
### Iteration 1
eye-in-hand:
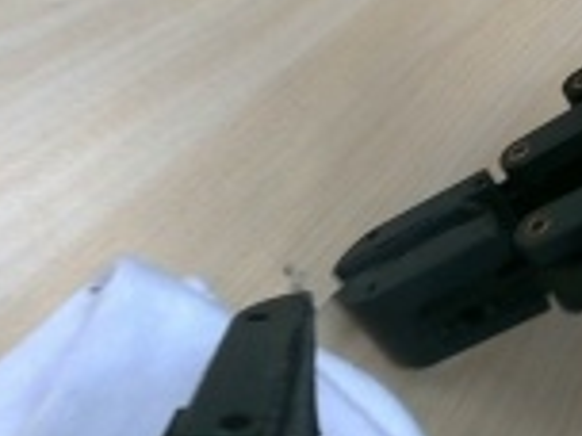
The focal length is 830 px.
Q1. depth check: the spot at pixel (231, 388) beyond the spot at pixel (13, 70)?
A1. Nope.


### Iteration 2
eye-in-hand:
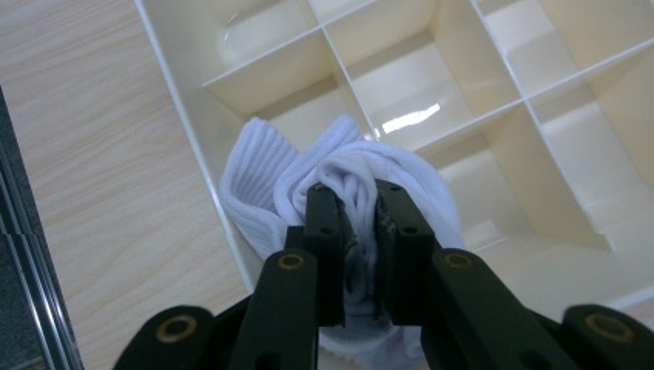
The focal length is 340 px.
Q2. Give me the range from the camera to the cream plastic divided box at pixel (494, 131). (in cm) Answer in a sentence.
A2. I'd say 16.2 centimetres.

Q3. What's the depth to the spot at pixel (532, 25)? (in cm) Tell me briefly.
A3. Approximately 17.6 centimetres.

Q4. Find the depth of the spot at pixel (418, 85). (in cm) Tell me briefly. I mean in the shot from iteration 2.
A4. Close to 18.1 centimetres.

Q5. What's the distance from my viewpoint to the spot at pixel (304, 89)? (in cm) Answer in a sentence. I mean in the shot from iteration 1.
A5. It's roughly 22.6 centimetres from the lens.

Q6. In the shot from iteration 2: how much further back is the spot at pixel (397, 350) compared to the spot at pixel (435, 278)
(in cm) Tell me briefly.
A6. 2.6 centimetres, approximately.

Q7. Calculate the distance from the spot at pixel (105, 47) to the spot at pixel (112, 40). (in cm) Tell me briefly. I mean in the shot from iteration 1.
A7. Straight line: 0.3 centimetres.

